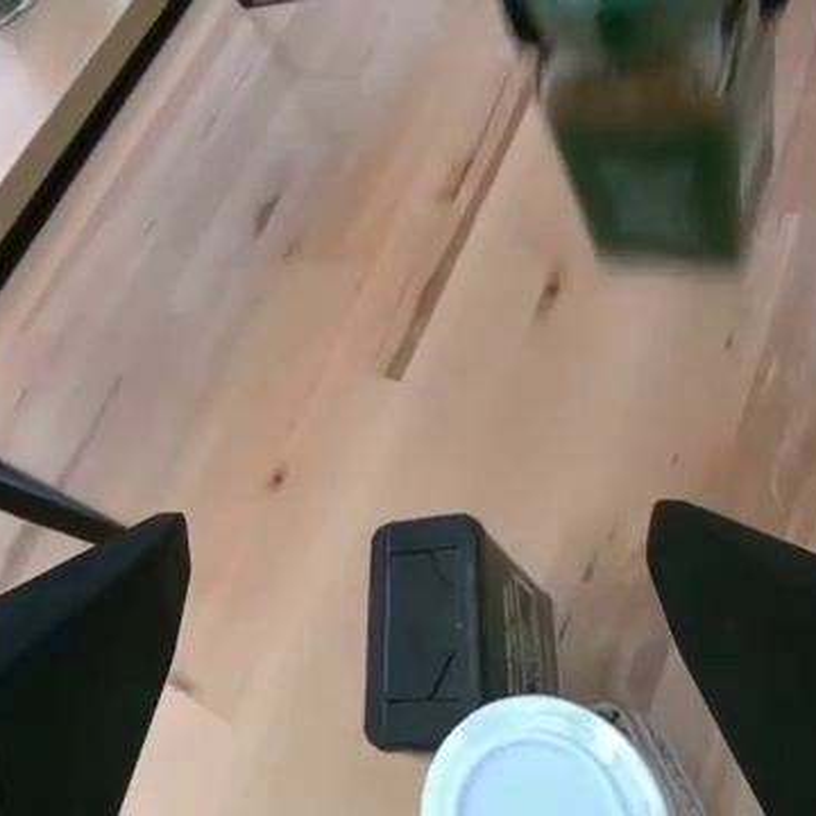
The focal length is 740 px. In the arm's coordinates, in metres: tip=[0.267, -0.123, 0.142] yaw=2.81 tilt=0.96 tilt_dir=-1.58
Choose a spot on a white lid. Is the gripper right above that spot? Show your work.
White lid: pixel (533, 758)
Going straight down, the gripper lands at: (580, 706)
Error right in the picture: about 0.004 m
Error up in the picture: about -0.025 m
Picture right, in the arm's axes = (cos(yaw), sin(yaw)) = (cos(2.81), sin(2.81)) = (-0.946, 0.326)
Picture up, in the arm's axes = (-sin(yaw), cos(yaw)) = (-0.326, -0.946)
Move = error right * picture right + error up * picture up = 0.004 * (-0.946, 0.326) + (-0.025) * (-0.326, -0.946) = (0.004, 0.025) m
New position = tip + move = (0.267, -0.123) + (0.004, 0.025) = (0.271, -0.098) m
Distance to move = sqrt(0.004^2 + 0.025^2) = 0.025 m
Lined up (within 0.02 m)? 0.025 >= 0.02, so no
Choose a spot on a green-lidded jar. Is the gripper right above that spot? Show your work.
Green-lidded jar: pixel (660, 64)
Going straight down, the gripper lands at: (580, 706)
Error right in the picture: about 0.054 m
Error up in the picture: about 0.093 m
Picture right, in the arm's axes = (cos(yaw), sin(yaw)) = (cos(2.81), sin(2.81)) = (-0.946, 0.326)
Picture up, in the arm's axes = (-sin(yaw), cos(yaw)) = (-0.326, -0.946)
Move = error right * picture right + error up * picture up = 0.054 * (-0.946, 0.326) + 0.093 * (-0.326, -0.946) = (-0.081, -0.070) m
New position = tip + move = (0.267, -0.123) + (-0.081, -0.070) = (0.186, -0.193) m
Distance to move = sqrt((-0.081)^2 + (-0.070)^2) = 0.107 m
Lined up (within 0.02 m)? 0.107 >= 0.02, so no
